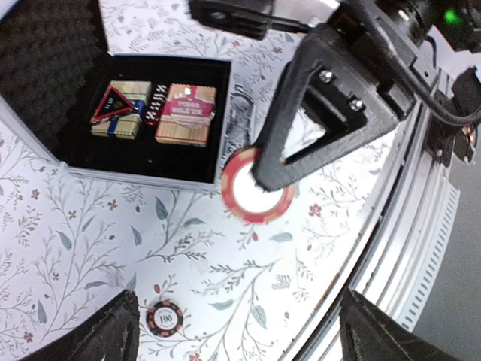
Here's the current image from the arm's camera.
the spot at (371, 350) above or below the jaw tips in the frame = below
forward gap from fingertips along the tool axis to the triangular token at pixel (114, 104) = 256 mm
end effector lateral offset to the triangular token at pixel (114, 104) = 167 mm left
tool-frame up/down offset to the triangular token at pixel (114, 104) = 42 mm up
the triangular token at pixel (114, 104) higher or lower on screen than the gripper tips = higher
